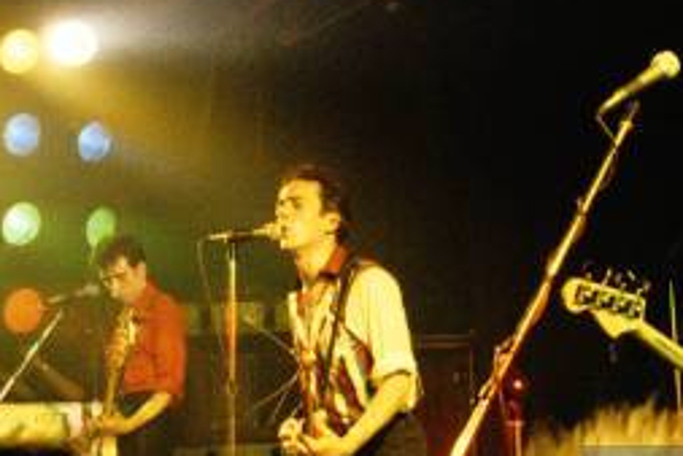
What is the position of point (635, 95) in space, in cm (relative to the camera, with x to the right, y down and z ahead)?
(100, -45, 371)

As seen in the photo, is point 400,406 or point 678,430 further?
point 400,406

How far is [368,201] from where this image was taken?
8.79 metres

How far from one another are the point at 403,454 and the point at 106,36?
5.49 metres

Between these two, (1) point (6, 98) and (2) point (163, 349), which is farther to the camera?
(1) point (6, 98)

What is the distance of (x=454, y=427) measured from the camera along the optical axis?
8448 millimetres

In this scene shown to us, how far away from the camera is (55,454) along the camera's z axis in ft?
4.25

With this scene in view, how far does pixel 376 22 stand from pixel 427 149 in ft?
3.54

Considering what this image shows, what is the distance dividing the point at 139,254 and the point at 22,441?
5712mm

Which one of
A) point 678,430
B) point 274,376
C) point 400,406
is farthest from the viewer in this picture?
point 274,376

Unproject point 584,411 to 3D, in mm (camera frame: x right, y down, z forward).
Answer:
(1975, 1490, 8697)

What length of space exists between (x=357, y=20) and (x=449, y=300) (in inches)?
90.3

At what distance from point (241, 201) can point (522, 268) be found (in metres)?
2.27

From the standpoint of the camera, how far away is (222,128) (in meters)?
8.70

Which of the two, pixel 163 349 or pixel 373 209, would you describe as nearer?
pixel 163 349

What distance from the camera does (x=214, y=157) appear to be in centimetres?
874

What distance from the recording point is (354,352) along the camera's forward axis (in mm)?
3692

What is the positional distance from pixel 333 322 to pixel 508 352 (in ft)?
2.33

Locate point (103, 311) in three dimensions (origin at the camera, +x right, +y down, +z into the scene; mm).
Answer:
(-1686, 608, 7959)

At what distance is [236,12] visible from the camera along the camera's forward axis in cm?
792

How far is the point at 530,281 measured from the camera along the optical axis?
8572 millimetres

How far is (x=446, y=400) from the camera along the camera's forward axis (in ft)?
27.7

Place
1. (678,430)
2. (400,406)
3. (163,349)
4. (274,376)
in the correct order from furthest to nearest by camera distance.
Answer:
1. (274,376)
2. (163,349)
3. (400,406)
4. (678,430)
